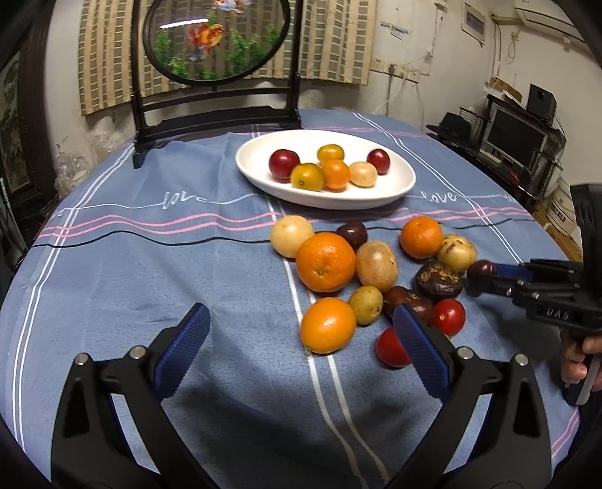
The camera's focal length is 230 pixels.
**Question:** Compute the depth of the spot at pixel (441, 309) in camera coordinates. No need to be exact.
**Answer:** 15 centimeters.

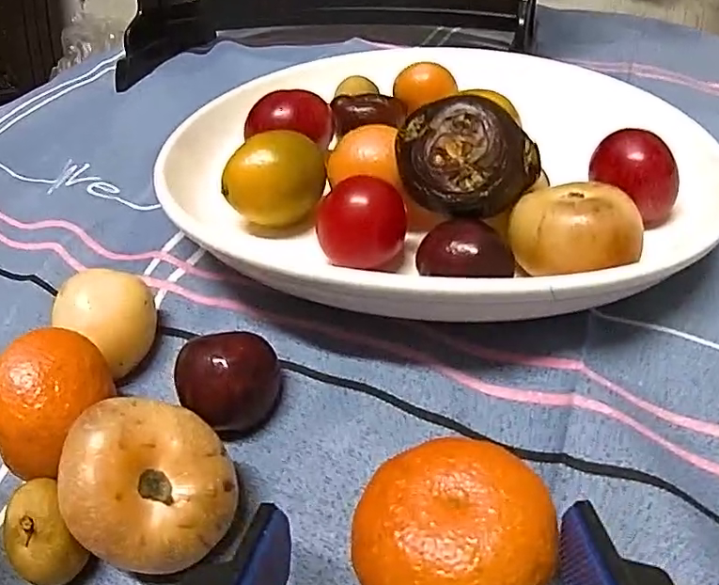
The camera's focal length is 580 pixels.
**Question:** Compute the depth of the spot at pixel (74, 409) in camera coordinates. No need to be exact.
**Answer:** 14 centimeters.

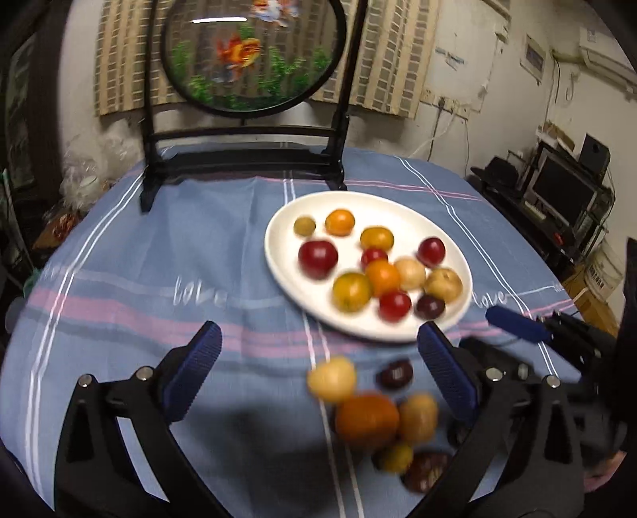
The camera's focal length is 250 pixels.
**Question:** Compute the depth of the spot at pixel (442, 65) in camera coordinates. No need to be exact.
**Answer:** 81 centimeters.

